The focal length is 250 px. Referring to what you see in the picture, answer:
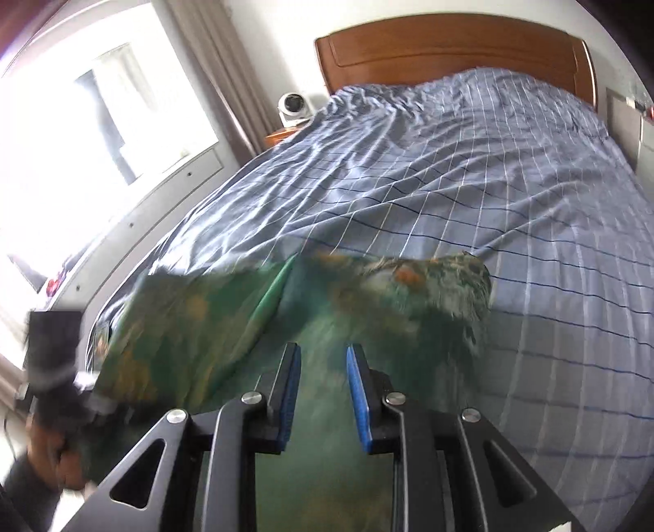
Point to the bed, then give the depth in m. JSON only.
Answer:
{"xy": [491, 184], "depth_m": 0.395}

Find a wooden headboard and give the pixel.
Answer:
(449, 53)

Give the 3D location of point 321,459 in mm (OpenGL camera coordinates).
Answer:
(0, -106, -126)

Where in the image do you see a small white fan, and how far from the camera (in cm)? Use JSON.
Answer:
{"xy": [292, 106], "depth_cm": 156.7}

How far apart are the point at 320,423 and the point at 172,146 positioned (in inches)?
112.01

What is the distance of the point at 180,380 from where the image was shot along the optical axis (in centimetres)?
17.2

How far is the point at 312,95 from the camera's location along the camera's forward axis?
5.188 ft

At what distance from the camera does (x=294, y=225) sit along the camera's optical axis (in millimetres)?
487

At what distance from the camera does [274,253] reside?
40.6 centimetres

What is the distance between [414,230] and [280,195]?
1.240ft

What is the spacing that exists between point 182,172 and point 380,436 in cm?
209.8

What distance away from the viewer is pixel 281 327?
0.194 m

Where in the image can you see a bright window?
(81, 143)

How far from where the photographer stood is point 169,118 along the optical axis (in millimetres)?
1794

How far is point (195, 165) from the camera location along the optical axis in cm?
166.8

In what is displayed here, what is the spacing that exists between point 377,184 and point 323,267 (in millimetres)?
348

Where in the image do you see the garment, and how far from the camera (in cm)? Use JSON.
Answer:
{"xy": [228, 327], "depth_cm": 19.0}

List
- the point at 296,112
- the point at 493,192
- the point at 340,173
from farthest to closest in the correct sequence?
the point at 296,112
the point at 340,173
the point at 493,192

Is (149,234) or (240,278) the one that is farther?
(149,234)

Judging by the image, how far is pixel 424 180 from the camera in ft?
1.525

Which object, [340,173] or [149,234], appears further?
[149,234]

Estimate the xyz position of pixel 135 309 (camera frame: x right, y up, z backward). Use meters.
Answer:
(-0.176, -0.024, -0.189)
